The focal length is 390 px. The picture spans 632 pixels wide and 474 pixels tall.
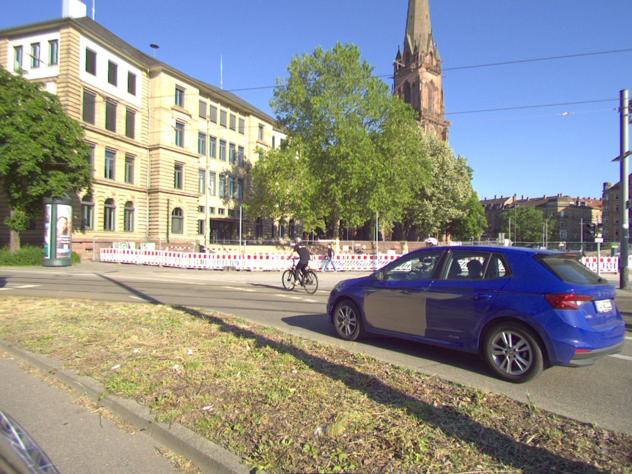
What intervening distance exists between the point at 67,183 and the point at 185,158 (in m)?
14.7

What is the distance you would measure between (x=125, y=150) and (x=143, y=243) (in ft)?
31.1

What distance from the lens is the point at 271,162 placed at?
3533 cm

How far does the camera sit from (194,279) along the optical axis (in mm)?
19030

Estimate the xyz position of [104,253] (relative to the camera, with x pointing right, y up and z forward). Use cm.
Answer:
(-1607, -124, 3037)

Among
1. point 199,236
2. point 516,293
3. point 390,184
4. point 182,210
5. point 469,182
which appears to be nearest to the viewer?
point 516,293

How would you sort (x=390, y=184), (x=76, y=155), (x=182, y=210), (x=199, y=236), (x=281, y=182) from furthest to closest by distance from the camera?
(x=199, y=236)
(x=182, y=210)
(x=390, y=184)
(x=281, y=182)
(x=76, y=155)

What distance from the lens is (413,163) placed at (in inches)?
1498

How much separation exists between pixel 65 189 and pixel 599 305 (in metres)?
34.8

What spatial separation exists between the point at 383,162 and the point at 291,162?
9.62 meters

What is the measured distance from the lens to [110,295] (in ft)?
39.4

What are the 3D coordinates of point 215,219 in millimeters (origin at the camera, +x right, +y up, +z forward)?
(-11874, 2000, 46894)

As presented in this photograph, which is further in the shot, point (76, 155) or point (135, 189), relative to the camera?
point (135, 189)

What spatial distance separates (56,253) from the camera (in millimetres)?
26124

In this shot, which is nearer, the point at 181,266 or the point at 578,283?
the point at 578,283

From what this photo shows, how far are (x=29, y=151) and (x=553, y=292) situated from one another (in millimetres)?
28329

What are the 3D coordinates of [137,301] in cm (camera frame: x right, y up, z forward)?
(-477, -169, 1068)

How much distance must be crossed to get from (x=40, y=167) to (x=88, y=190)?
3293 millimetres

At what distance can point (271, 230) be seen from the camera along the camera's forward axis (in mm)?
58700

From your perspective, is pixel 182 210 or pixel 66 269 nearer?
pixel 66 269

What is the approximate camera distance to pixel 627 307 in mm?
3411

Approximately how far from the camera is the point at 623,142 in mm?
14314

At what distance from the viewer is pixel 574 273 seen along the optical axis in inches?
149
